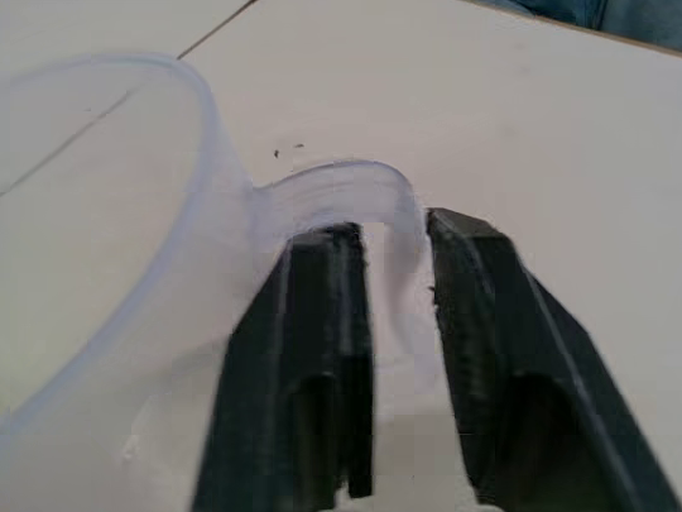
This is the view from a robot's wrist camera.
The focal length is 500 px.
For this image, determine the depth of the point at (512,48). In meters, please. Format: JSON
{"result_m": 0.239}
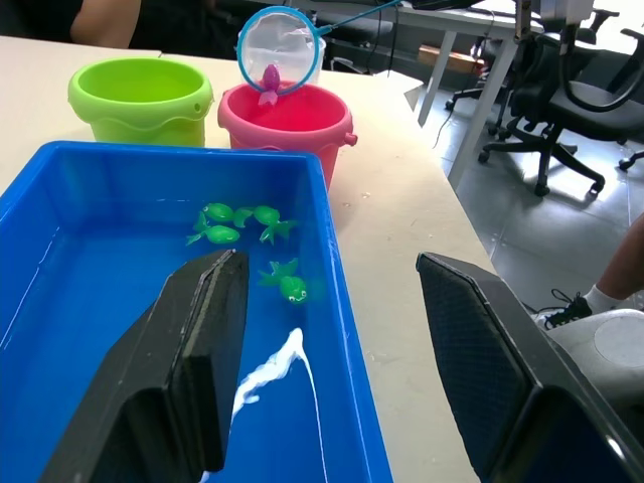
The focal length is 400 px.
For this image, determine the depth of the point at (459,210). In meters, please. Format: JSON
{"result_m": 0.421}
